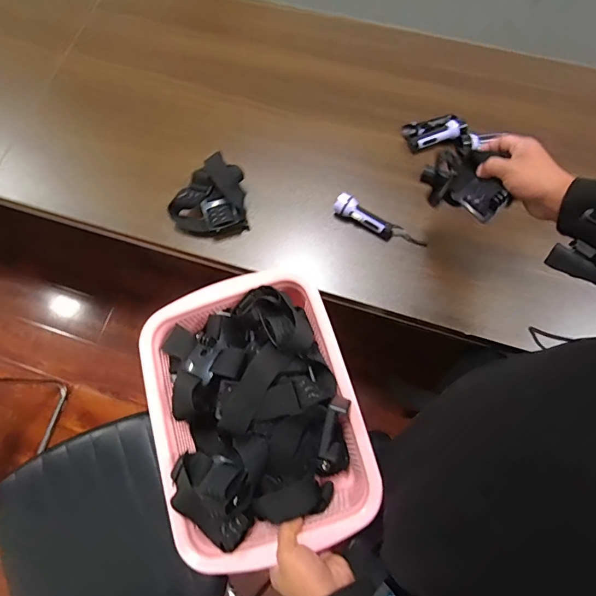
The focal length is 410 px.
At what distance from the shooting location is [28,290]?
1.456 m

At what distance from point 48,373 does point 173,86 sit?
990 mm

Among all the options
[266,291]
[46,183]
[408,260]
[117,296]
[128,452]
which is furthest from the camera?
[117,296]

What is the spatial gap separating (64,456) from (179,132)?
694 mm

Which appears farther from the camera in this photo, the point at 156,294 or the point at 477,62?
the point at 156,294

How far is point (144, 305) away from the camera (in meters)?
1.367

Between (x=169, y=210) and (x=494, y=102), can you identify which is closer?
(x=169, y=210)

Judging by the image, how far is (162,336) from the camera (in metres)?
0.590

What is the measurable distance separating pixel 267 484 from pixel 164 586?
1.609 ft

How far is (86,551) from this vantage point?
82.7 cm

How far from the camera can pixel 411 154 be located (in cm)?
74.7

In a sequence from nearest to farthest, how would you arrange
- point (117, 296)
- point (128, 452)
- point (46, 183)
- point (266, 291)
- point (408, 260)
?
1. point (266, 291)
2. point (408, 260)
3. point (46, 183)
4. point (128, 452)
5. point (117, 296)

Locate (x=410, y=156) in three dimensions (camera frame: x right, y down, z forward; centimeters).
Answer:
(20.4, -25.5, 74.8)

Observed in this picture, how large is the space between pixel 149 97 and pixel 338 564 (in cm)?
82.2

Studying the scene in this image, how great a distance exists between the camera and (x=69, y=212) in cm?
74.4

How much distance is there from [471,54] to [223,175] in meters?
0.534

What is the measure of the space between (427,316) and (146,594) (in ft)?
2.509

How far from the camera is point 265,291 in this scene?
573 millimetres

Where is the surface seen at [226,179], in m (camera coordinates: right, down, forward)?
(-0.119, -0.196, 0.687)

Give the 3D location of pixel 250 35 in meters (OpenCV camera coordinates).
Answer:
(-0.095, -0.520, 0.823)

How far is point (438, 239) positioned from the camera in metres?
0.690

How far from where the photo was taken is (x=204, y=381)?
21.35 inches

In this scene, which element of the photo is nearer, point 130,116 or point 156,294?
point 130,116
